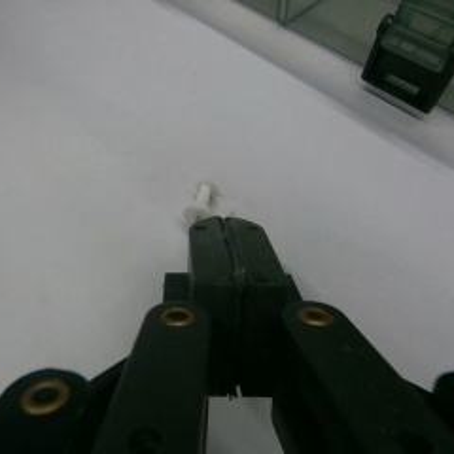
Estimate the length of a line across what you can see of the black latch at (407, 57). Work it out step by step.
Real size ~ 2.7 cm
Endpoints: (375, 38), (448, 82)
Size in the image = sqrt((448 - 375)**2 + (82 - 38)**2) = 85 px
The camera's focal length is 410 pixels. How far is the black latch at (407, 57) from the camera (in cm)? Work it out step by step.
Depth = focal length * real size / size in the image = 410 * 2.7 / 85 = 13.0 cm
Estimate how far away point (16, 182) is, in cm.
13.8
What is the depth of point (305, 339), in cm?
6.3
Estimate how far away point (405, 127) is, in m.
0.142
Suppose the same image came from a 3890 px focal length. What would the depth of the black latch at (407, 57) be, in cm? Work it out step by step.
Depth = focal length * real size / size in the image = 3890 * 2.7 / 85 = 123.6 cm
